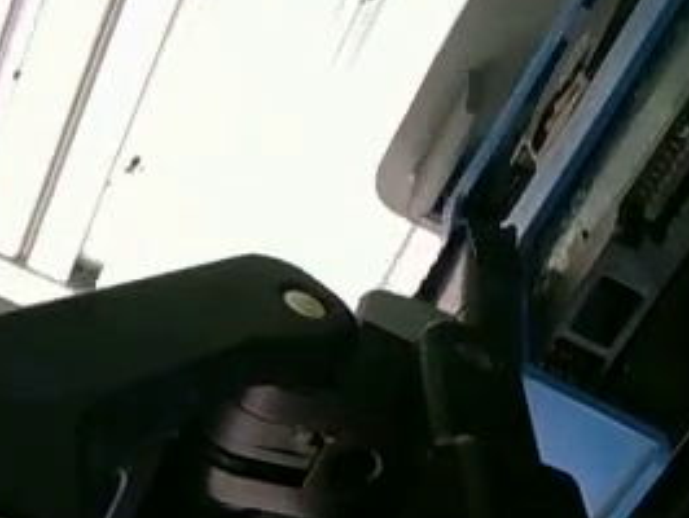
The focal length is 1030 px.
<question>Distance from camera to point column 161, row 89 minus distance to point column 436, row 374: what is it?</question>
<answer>It's 20.5 centimeters farther away.</answer>
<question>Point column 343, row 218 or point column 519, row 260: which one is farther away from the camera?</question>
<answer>Farther: point column 343, row 218</answer>
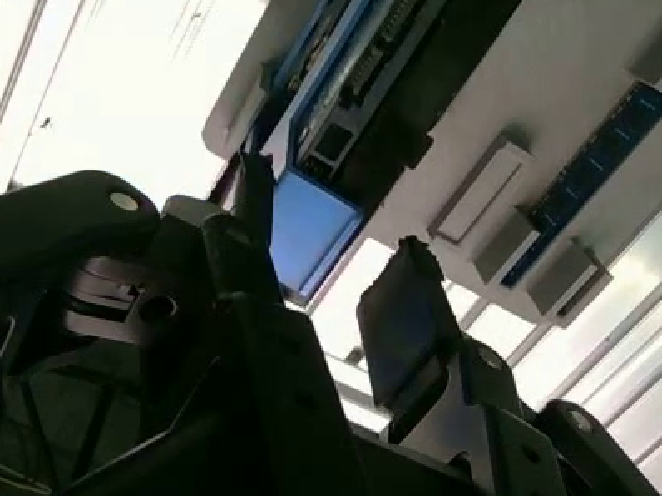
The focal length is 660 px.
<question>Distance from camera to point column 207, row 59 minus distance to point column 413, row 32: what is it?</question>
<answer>It's 15.0 centimeters farther away.</answer>
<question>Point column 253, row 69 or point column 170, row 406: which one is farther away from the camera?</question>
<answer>Farther: point column 253, row 69</answer>
